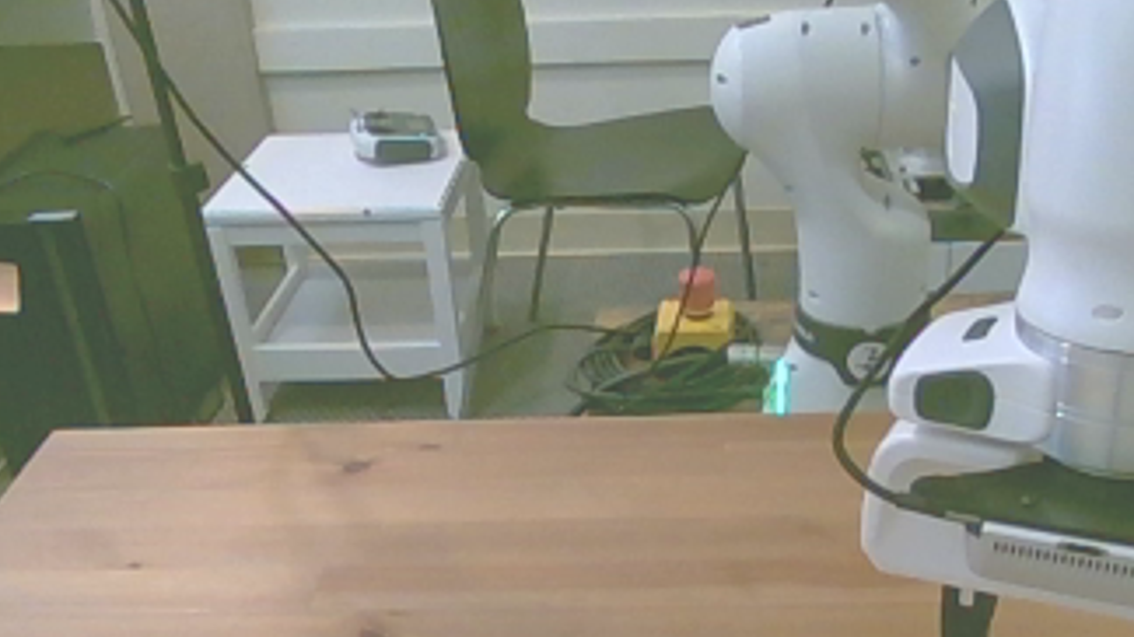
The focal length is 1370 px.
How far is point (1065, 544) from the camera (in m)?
0.536
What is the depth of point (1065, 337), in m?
0.474
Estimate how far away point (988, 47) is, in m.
0.506
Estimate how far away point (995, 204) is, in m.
0.508
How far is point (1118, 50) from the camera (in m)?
0.423
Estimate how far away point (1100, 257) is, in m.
0.455
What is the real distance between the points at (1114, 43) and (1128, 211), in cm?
5.2
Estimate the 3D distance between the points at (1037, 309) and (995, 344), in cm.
3.2
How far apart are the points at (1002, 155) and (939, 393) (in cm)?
8.9
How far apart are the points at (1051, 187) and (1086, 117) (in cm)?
2.8
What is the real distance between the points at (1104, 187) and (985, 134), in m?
0.072
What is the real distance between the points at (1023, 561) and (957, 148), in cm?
16.4
